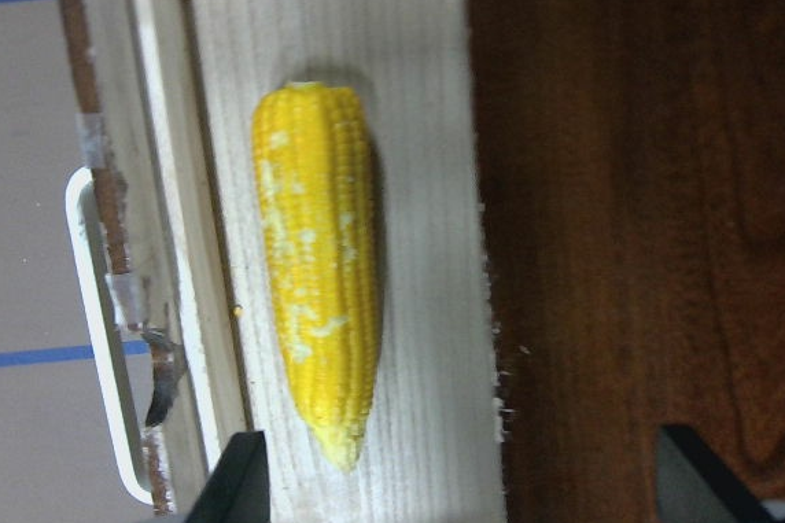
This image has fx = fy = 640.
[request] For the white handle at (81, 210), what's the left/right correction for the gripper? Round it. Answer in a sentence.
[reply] The off-center distance of the white handle at (81, 210) from the gripper centerline is 16cm to the left.
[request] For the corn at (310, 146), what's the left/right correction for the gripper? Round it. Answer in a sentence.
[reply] The off-center distance of the corn at (310, 146) from the gripper centerline is 5cm to the left.
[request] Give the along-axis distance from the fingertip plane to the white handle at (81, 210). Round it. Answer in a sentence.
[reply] Counting only the direction the gripper points, the white handle at (81, 210) is ahead of the jaw tips by 12cm.
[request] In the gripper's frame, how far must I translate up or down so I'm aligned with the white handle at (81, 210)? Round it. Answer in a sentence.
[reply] The up/down move of the end effector in its own frame that lines it up with the white handle at (81, 210) is 5cm up.
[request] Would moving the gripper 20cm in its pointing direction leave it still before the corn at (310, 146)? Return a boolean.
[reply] false
